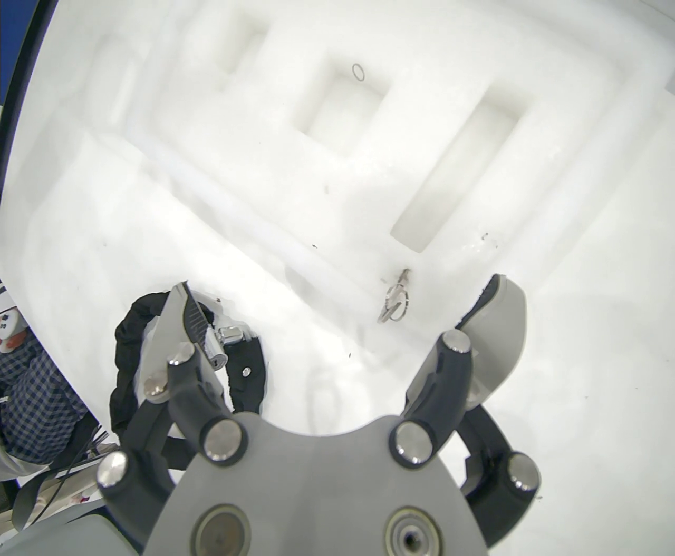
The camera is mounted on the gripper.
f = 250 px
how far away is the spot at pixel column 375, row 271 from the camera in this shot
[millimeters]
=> 162
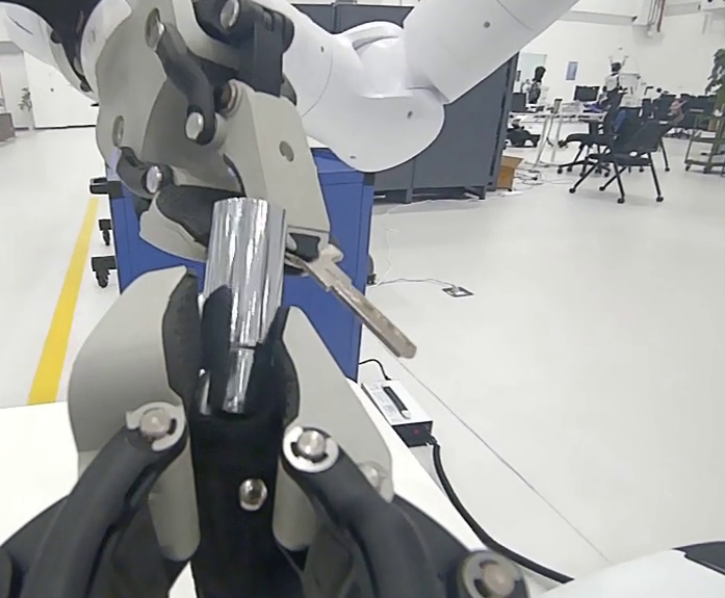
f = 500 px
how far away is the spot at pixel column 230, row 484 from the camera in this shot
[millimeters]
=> 101
